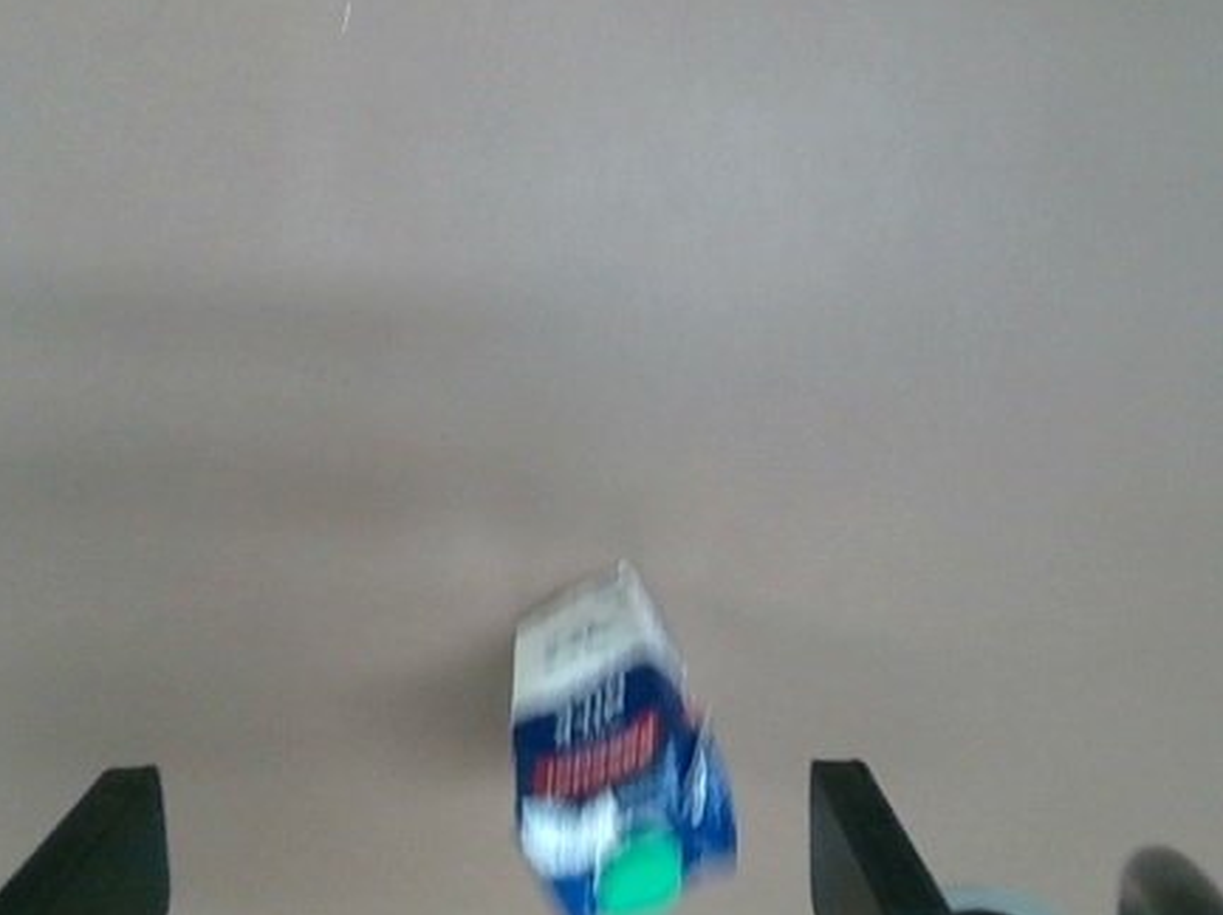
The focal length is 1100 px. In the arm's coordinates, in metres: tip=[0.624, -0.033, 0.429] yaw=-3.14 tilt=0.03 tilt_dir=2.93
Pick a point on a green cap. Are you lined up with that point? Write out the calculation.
Green cap: pixel (639, 885)
Going straight down, the gripper lands at: (509, 397)
Gap right in the picture: about 0.047 m
Gap up in the picture: about -0.157 m
Picture right, in the arm's axes = (cos(yaw), sin(yaw)) = (cos(-3.14), sin(-3.14)) = (-1.000, -0.002)
Picture up, in the arm's axes = (-sin(yaw), cos(yaw)) = (0.002, -1.000)
Move = gap right * picture right + gap up * picture up = 0.047 * (-1.000, -0.002) + (-0.157) * (0.002, -1.000) = (-0.047, 0.157) m
New position = tip + move = (0.624, -0.033) + (-0.047, 0.157) = (0.577, 0.124) m
Distance to move = sqrt((-0.047)^2 + 0.157^2) = 0.164 m
Lined up (within 0.02 m)? 0.164 >= 0.02, so no
